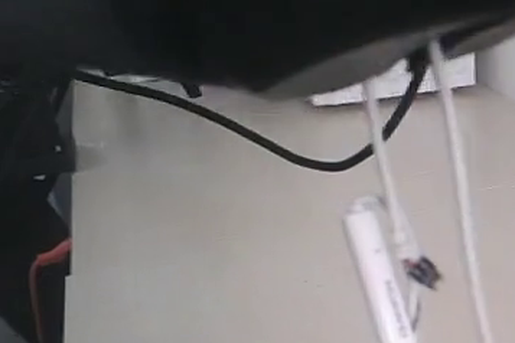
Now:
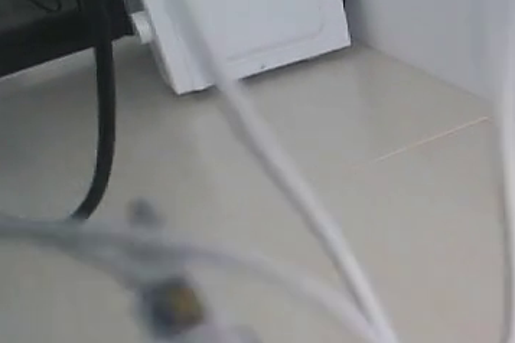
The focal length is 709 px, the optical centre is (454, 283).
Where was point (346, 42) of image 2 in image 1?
[471, 82]
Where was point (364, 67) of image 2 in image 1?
[482, 105]
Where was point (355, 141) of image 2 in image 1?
[473, 170]
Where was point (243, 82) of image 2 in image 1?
[375, 103]
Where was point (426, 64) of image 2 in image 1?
out of view
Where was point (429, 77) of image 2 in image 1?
out of view
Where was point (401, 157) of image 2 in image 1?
out of view
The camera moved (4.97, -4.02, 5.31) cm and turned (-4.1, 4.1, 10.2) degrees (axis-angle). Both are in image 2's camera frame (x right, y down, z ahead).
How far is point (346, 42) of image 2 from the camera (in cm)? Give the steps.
In image 1: (471, 82)
Lens distortion: small
Without the rotation = (471, 82) rotated by (4.1, -4.1, -10.2) degrees = (379, 30)
Disparity in x = 379 - 346 = 33 px
Pixels from centre = 379 - 454 = -75 px
Depth = (focal length * move right - pixels from centre * move ahead) / disparity = (709 * 4.97 - (-75) * 5.31) / 33 = (3523.73 - (-398.25)) / 33 = 3921.98 / 33 = 118.8 cm
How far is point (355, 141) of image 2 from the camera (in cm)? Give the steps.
In image 1: (473, 170)
Lens distortion: small
Without the rotation = (473, 170) rotated by (4.1, -4.1, -10.2) degrees = (397, 120)
Disparity in x = 397 - 355 = 42 px
Pixels from centre = 397 - 454 = -57 px
Depth = (focal length * move right - pixels from centre * move ahead) / disparity = (709 * 4.97 - (-57) * 5.31) / 42 = (3523.73 - (-302.67)) / 42 = 3826.4 / 42 = 91.1 cm
